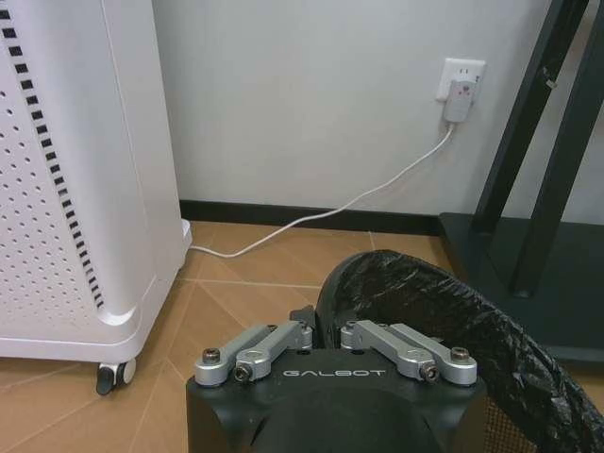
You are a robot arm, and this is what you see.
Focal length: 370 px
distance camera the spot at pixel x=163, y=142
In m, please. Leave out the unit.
0.615

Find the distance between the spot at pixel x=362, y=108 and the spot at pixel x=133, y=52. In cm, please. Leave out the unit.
49.4

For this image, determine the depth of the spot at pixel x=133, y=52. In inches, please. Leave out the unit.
19.0

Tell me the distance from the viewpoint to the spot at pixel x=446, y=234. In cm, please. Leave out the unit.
85.1

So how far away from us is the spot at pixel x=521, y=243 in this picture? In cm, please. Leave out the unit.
83.0

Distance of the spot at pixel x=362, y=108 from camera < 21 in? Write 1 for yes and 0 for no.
0

